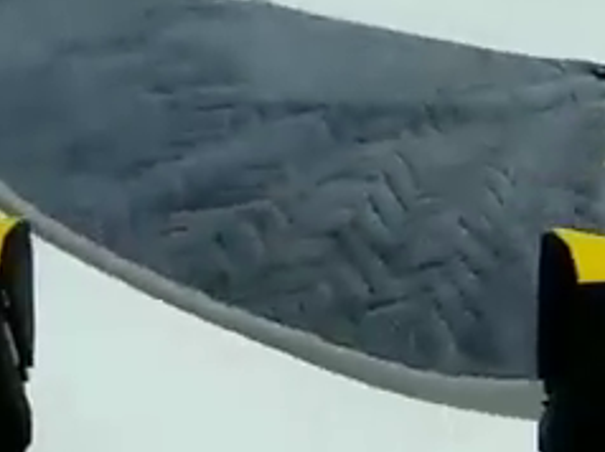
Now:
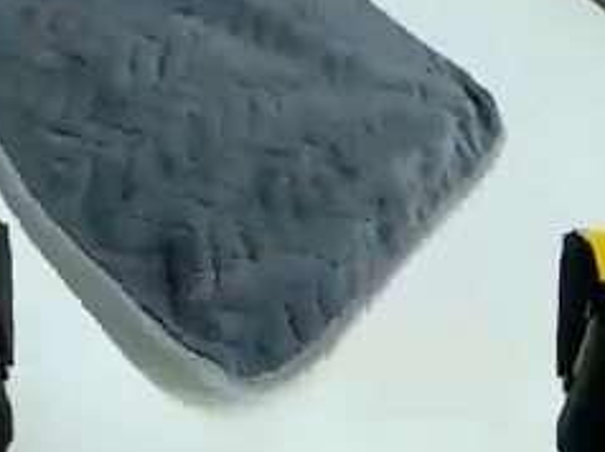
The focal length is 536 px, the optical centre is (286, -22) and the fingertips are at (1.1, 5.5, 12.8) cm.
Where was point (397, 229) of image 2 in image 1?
out of view
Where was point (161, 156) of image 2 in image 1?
[473, 267]
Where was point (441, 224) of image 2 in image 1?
out of view
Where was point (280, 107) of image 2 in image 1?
[508, 173]
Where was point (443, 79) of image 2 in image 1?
[576, 77]
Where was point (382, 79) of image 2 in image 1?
[541, 104]
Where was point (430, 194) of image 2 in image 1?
out of view
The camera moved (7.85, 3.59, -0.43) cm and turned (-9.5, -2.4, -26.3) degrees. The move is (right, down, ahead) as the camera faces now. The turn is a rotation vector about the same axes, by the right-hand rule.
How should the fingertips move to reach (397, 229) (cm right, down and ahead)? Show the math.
Same point in image 1: out of view, so can't triangulate
Depth by eye ~ 22.6 cm
Right of the camera ~ 5.2 cm
Down from the camera ~ 11.7 cm
Offset = (right, down, depth) - fingertips = (5.2, 11.7, 22.6) - (1.1, 5.5, 12.8) = (4.1, 6.2, 9.8) cm
Between the fingers? no
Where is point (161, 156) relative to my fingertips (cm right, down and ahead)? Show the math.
Same point in image 1: (473, 267)
Lens distortion: large, but it has little effect on this depth
With the camera's turn undone = (473, 267) rotated by (9.5, 2.4, 26.3) degrees = (363, 218)
Parallax in x = 363 - 161 = 202 px
Pixels from centre = 363 - 286 = 77 px
Depth = (focal length * move right - pixels from centre * move ahead) / parallax = (536 * 7.85 - 77 * (-0.43)) / 202 = (4207.6 - (-33.11)) / 202 = 4240.71 / 202 = 21.0 cm
Right of the camera ~ -5.2 cm
Down from the camera ~ 7.4 cm
Offset = (right, down, depth) - fingertips = (-5.2, 7.4, 21.0) - (1.1, 5.5, 12.8) = (-6.3, 1.9, 8.2) cm
Between the fingers? no
